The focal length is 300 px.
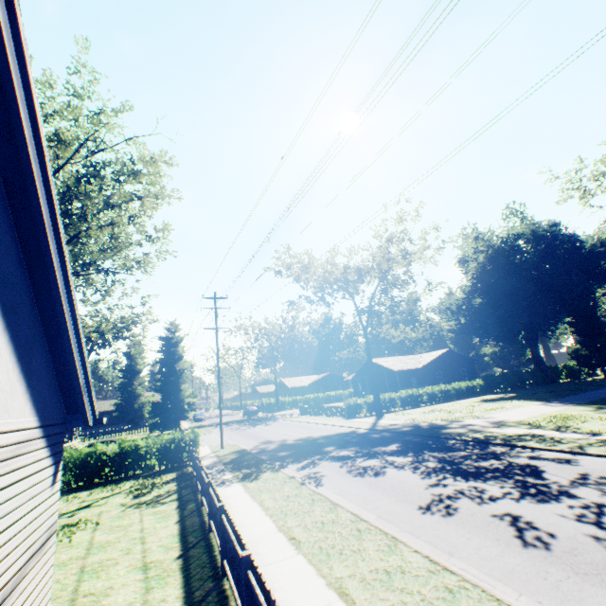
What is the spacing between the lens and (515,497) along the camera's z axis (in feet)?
26.3

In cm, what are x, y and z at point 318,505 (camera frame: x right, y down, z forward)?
(46, 598, 896)

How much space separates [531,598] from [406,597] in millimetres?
1835

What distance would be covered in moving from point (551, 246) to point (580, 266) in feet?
18.1

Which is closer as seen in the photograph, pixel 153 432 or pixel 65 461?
pixel 65 461

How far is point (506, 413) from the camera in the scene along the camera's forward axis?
2191 centimetres

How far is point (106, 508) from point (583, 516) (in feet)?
48.8

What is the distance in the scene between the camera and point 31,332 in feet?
14.9

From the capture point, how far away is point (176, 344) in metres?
45.1

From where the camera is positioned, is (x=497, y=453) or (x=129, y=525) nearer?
(x=129, y=525)

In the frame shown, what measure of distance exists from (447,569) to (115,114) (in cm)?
2853

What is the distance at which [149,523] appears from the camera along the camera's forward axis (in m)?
9.55

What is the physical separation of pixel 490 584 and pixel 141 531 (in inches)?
357

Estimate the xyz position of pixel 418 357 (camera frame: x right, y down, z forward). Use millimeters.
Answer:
(18507, 8687, 48344)

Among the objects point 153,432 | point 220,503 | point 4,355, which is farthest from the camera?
point 153,432

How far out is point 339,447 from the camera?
17.4 metres

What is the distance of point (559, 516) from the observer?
6.78 meters

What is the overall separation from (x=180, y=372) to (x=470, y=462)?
137 feet

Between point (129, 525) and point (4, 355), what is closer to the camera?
point (4, 355)

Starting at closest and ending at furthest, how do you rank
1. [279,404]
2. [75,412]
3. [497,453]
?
[75,412], [497,453], [279,404]

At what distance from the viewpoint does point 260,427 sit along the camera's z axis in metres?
33.8

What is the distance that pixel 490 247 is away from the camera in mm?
41125

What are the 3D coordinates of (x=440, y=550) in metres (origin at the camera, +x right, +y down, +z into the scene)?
(2.77, 4.98, 6.09)
